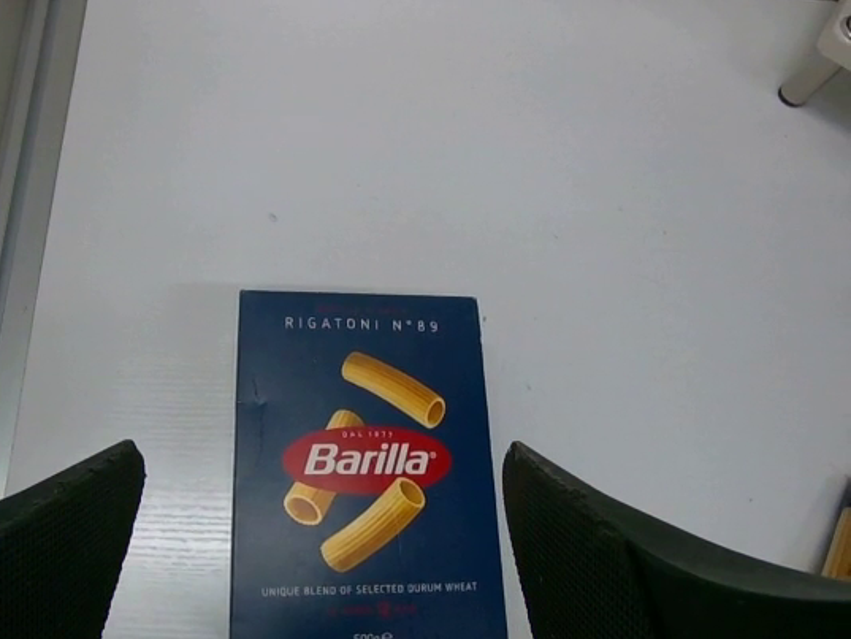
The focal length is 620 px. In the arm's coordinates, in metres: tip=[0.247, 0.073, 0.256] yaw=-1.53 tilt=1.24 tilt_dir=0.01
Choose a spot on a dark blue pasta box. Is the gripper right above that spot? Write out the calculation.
Dark blue pasta box: pixel (366, 533)
Going straight down, the gripper lands at: (295, 532)
Gap right in the picture ≈ 0.035 m
Gap up in the picture ≈ 0.001 m
Picture right, in the arm's axes = (cos(yaw), sin(yaw)) = (cos(-1.53), sin(-1.53)) = (0.041, -0.999)
Picture up, in the arm's axes = (-sin(yaw), cos(yaw)) = (0.999, 0.041)
Move = gap right × picture right + gap up × picture up = 0.035 × (0.041, -0.999) + 0.001 × (0.999, 0.041) = (0.002, -0.035) m
New position = tip + move = (0.247, 0.073) + (0.002, -0.035) = (0.249, 0.038) m
Distance to move = √(0.002² + (-0.035)²) = 0.035 m
Lined up (within 0.02 m)? 0.035 ≥ 0.02, so no
